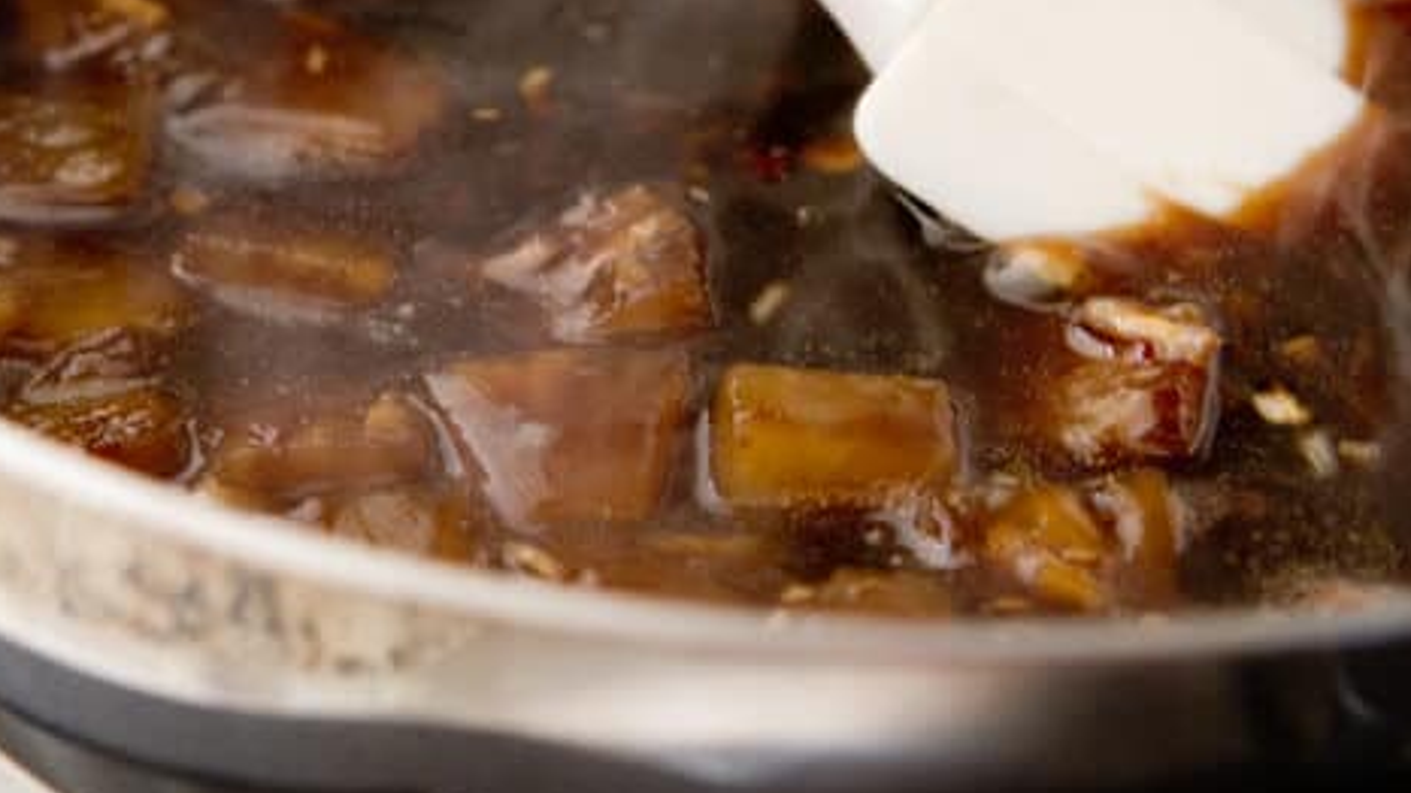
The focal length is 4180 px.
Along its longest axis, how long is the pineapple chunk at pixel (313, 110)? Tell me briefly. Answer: It's 2.7 centimetres long.
